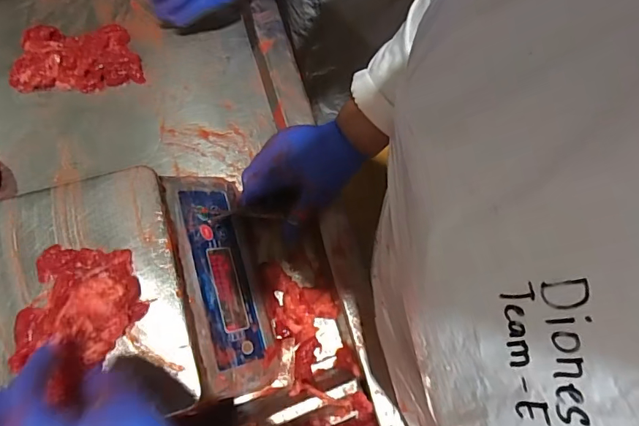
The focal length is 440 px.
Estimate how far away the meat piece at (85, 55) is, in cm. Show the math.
Edge pixels: (9, 74), (144, 72)
True size ≈ 17.7 cm
Apparent size = √((144 − 9)² + (74 − 72)²) = 135 px
Depth = focal length × true size ÷ apparent size = 440 × 17.7 ÷ 135 = 57.7 cm
